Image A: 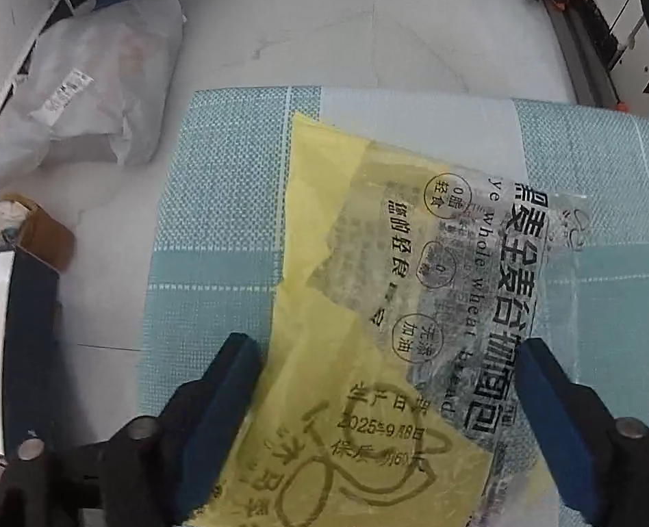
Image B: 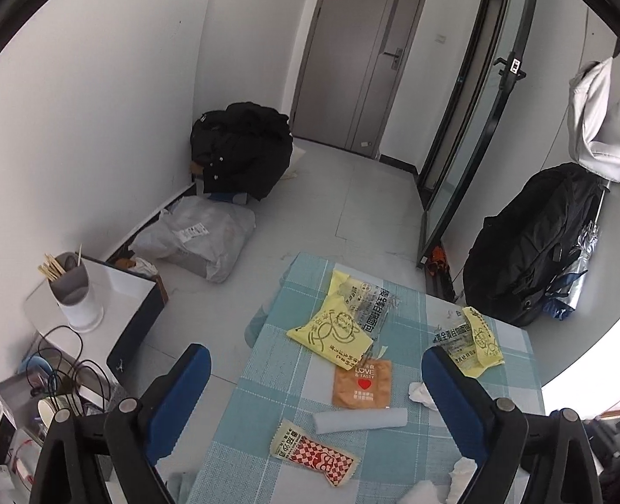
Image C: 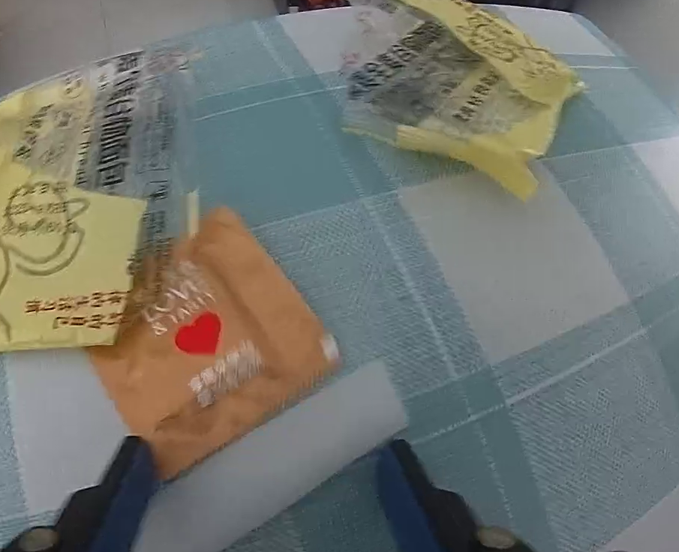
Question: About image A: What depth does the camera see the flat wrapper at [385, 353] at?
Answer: Somewhere near 4.0 inches.

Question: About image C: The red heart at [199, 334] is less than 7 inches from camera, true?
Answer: Yes

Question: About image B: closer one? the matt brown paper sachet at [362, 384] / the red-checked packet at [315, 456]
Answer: The red-checked packet is the nearer one.

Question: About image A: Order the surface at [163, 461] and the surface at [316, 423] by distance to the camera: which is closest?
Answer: Closer: the surface at [163, 461]

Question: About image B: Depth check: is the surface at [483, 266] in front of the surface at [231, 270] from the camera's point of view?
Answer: Yes

